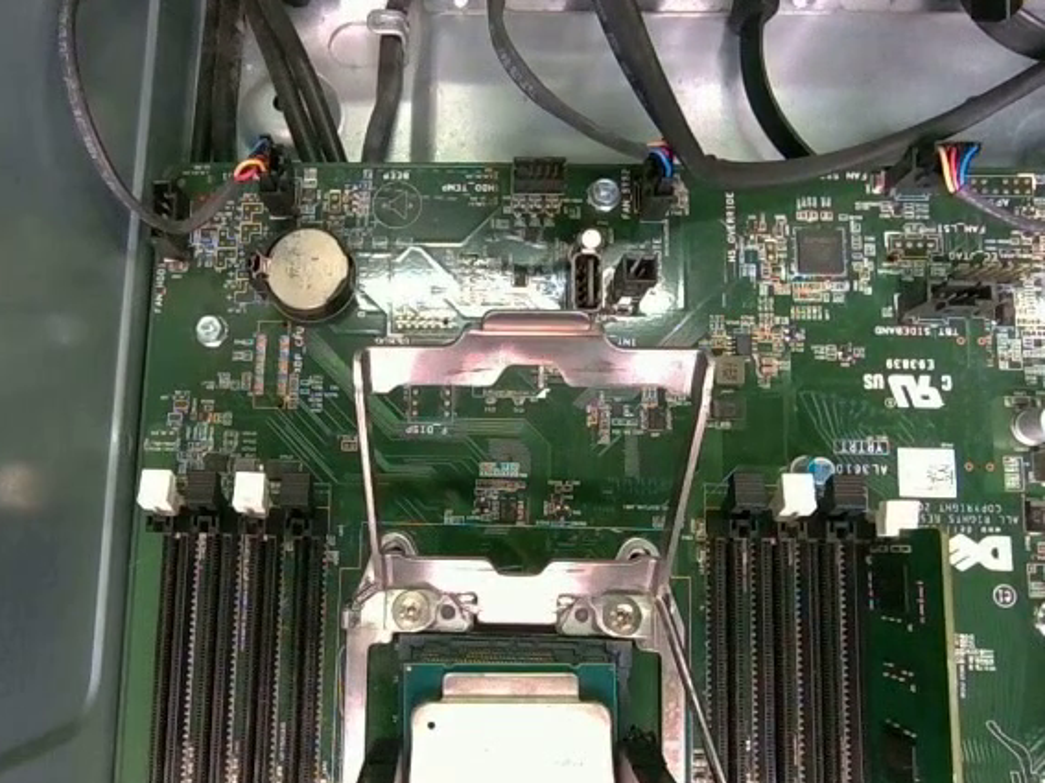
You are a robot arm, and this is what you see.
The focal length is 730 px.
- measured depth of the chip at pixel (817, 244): 17.4 cm
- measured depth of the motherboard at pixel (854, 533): 15.4 cm
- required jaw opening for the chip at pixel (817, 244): 1.1 cm
